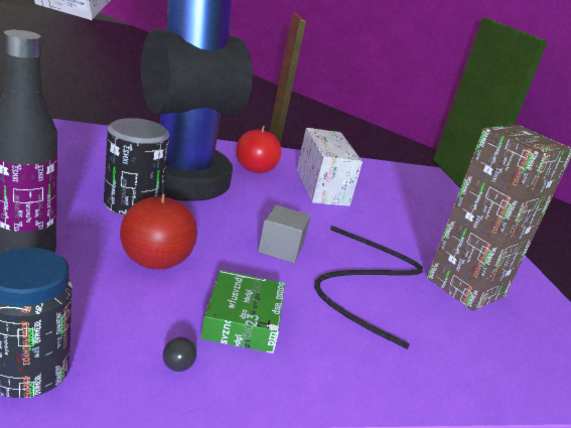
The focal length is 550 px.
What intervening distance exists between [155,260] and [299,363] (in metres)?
0.187

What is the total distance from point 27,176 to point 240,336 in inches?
10.15

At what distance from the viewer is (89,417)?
43.7 centimetres

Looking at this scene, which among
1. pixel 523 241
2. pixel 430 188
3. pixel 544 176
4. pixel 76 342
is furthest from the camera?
pixel 430 188

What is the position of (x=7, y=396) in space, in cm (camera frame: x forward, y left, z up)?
(43.2, 21.4, -14.0)

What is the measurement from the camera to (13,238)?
1.872ft

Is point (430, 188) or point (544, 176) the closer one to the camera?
point (544, 176)

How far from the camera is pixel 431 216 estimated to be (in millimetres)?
898

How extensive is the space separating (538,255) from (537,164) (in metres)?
1.983

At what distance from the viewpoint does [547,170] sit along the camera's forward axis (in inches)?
23.83

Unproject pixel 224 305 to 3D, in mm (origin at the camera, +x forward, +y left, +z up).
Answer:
(545, 60, -90)

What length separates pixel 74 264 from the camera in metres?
0.603

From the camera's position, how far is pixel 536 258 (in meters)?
2.338

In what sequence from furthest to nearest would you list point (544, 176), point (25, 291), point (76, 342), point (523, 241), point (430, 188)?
point (430, 188) → point (523, 241) → point (544, 176) → point (76, 342) → point (25, 291)

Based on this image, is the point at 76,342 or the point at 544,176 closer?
the point at 76,342

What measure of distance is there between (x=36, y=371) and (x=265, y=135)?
53.9cm

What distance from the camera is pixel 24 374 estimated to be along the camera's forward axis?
0.423 meters

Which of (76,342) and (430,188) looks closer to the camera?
(76,342)

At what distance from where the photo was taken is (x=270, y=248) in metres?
0.688

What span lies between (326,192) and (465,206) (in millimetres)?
245

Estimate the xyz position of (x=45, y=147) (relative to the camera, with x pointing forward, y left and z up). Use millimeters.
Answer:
(540, 232, 65)

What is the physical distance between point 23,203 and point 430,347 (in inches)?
17.59

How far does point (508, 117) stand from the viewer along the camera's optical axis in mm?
2545
